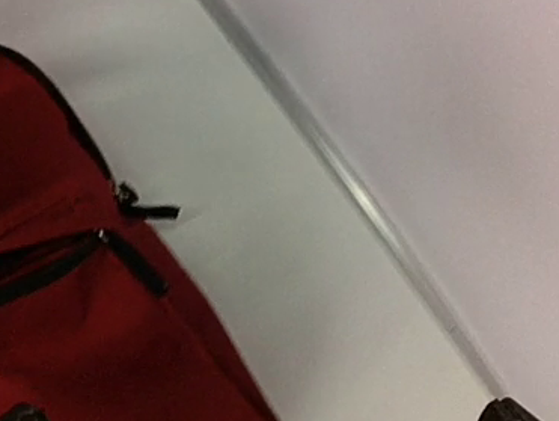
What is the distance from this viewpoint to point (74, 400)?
231 mm

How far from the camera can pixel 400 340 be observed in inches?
20.59

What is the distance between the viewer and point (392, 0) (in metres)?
0.474

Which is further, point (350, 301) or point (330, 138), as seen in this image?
point (330, 138)

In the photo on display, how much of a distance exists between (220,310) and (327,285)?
0.118m

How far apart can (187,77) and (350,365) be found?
0.332m

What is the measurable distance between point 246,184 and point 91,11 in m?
0.247

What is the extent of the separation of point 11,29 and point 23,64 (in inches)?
5.97

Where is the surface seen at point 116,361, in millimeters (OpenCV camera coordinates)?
(-86, 81, 261)

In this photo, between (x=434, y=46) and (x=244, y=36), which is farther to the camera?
(x=244, y=36)

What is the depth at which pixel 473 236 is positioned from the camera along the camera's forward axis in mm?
540

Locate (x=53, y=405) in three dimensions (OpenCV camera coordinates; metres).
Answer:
(-0.108, 0.095, 0.223)

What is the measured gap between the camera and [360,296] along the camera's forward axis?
0.520m

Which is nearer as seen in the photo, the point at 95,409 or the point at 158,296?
the point at 95,409

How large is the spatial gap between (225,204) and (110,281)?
21.9 centimetres

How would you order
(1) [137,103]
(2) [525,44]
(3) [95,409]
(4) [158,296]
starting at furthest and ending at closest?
(1) [137,103] → (2) [525,44] → (4) [158,296] → (3) [95,409]

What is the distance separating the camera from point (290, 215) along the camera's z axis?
0.517m

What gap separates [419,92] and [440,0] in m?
0.099

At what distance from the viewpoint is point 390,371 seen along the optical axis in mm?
501

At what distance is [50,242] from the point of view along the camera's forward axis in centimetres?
24.6

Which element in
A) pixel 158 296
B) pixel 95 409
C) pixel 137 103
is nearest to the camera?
pixel 95 409

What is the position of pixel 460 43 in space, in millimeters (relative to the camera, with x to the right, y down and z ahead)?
(170, -154, 449)

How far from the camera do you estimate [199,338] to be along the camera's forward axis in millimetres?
312
